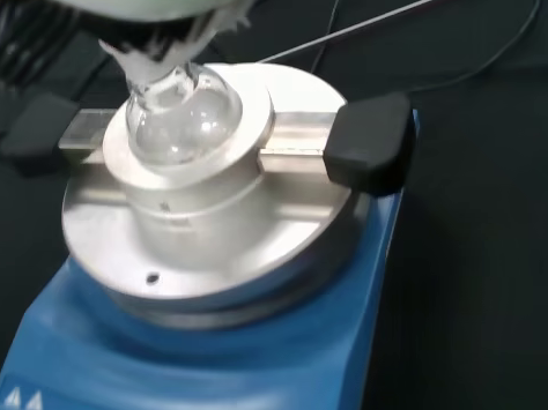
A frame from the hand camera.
**How far away from the viewer does the surface at (234, 75) sit? No need to be exact.**
318 mm

**Checking: how far is the surface at (337, 86) from my camera right now? No need to be exact.**
492 mm

**How far would I have to move to get from the surface at (234, 75) to the surface at (49, 125) in a straight line? No need to be exact.**
100 mm

